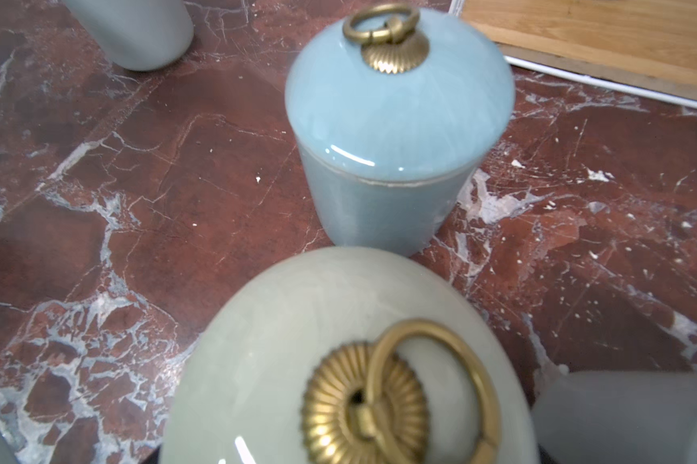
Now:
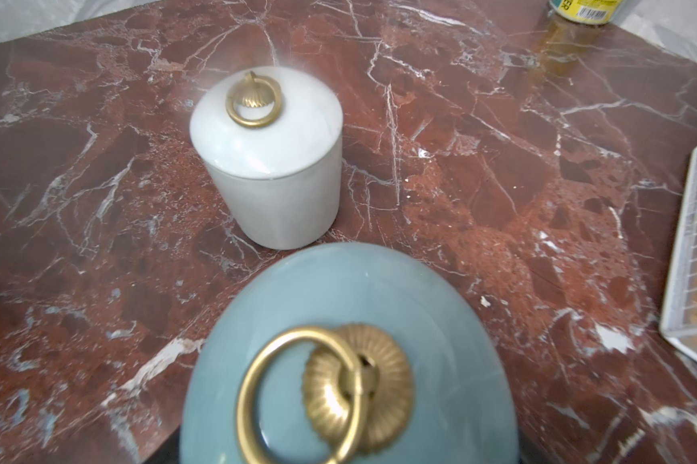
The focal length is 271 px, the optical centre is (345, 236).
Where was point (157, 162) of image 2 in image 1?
[37, 47]
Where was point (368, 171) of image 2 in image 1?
[220, 7]
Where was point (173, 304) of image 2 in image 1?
[75, 126]
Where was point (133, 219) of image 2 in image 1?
[26, 88]
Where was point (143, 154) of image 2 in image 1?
[22, 45]
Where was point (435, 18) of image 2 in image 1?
out of view
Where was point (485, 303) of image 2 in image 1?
hidden
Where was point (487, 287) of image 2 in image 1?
hidden
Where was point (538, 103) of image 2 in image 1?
out of view
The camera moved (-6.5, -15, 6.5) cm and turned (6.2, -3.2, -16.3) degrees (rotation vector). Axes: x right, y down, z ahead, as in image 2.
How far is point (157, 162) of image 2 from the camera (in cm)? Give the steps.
Same point in image 1: (37, 47)
Lens distortion: small, but non-square pixels can throw off triangulation
Depth by eye: about 22.0 cm
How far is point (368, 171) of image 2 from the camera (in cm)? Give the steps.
Same point in image 1: (220, 7)
Lens distortion: small, but non-square pixels can throw off triangulation
Depth by eye: about 22.2 cm
